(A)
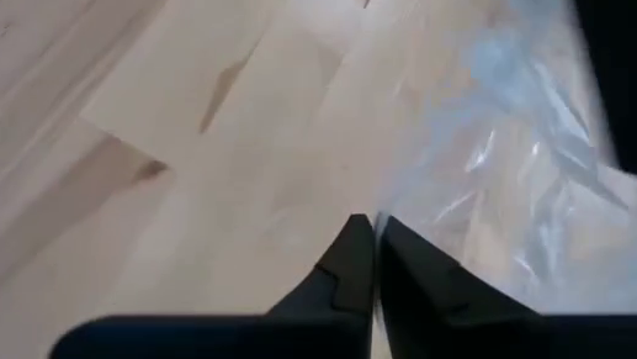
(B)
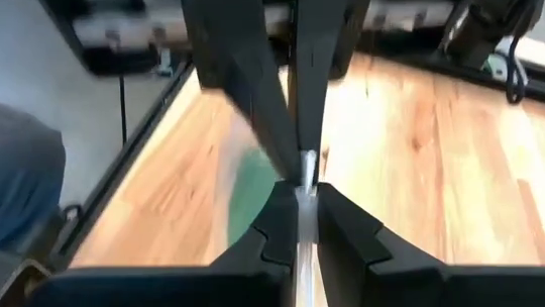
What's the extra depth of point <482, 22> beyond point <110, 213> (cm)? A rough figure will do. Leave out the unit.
13
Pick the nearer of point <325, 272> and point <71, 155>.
point <325, 272>
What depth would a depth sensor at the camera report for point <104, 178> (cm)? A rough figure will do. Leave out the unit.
30
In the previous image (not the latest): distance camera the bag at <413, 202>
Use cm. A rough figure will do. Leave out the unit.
23
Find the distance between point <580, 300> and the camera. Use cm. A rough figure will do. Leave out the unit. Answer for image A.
30
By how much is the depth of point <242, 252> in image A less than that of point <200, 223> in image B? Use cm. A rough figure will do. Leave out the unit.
11
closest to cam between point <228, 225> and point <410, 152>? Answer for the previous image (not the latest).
point <228, 225>
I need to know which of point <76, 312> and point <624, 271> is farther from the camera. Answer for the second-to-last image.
point <624, 271>
